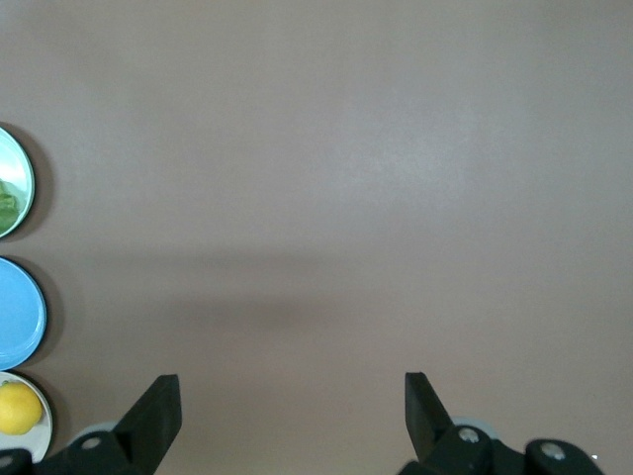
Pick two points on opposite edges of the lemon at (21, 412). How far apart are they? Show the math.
Actual size: about 8.0 cm
Opposite edges: (21, 382), (21, 433)
Apparent size = 433 - 382 = 51 px
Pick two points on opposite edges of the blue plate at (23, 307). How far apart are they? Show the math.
Actual size: about 15.5 cm
Opposite edges: (23, 269), (23, 361)
Apparent size = 361 - 269 = 92 px
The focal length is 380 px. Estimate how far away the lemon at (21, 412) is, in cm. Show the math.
Distance = focal length * actual size / apparent size = 380 * 8.0 / 51 = 59.6 cm
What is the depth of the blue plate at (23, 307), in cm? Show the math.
Distance = focal length * actual size / apparent size = 380 * 15.5 / 92 = 64.0 cm
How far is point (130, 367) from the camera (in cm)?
64.9
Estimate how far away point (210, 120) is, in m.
0.598
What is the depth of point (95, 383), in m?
0.656
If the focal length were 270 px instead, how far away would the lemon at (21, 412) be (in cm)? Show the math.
Distance = focal length * actual size / apparent size = 270 * 8.0 / 51 = 42.4 cm
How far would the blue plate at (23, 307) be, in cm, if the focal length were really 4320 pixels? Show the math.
Distance = focal length * actual size / apparent size = 4320 * 15.5 / 92 = 727.8 cm
